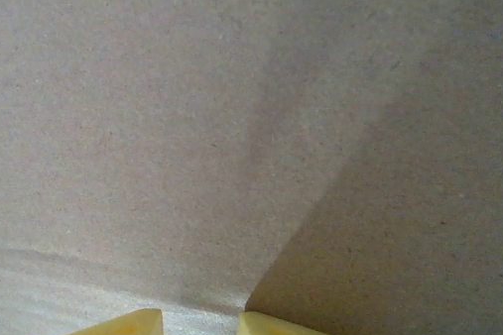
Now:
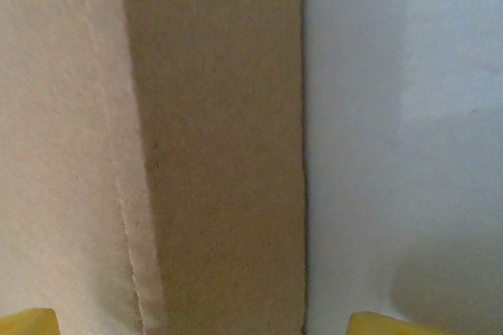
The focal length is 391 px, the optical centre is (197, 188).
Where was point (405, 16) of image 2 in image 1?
out of view
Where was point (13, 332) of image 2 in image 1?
on the gripper
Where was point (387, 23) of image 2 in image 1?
out of view
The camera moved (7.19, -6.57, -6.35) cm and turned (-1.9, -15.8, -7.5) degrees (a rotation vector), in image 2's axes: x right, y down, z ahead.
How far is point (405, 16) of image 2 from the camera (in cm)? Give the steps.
Match in image 1: out of view, so can't triangulate
Estimated depth: about 7.7 cm
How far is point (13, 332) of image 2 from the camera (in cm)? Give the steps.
Match in image 1: it moves with the camera, so can't triangulate
Estimated depth: about 7.7 cm
